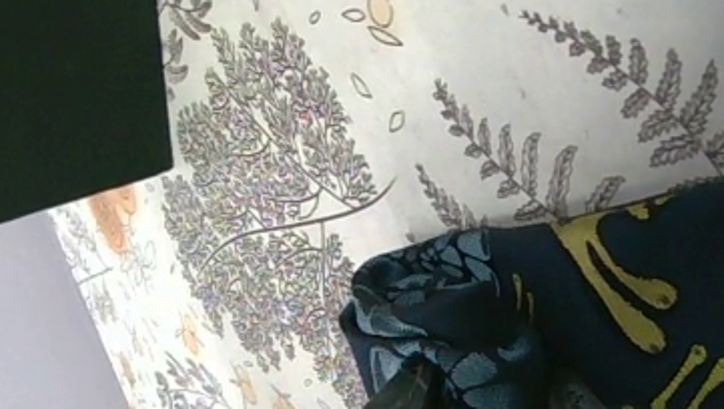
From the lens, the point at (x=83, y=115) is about 0.26m away.
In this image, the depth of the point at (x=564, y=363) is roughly 0.14m.
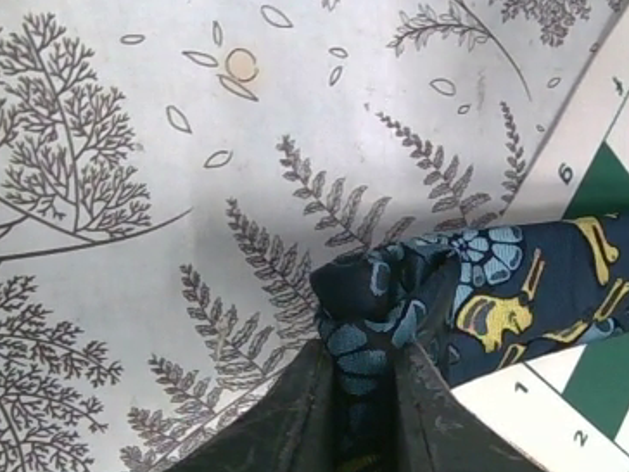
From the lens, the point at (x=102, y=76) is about 0.15m away.
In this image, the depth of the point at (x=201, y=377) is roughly 0.17m.
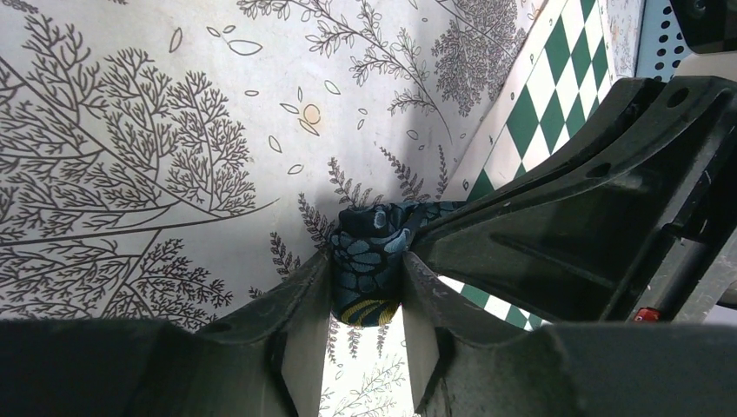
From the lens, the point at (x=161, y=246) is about 0.11m away.
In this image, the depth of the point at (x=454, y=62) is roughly 0.20m.
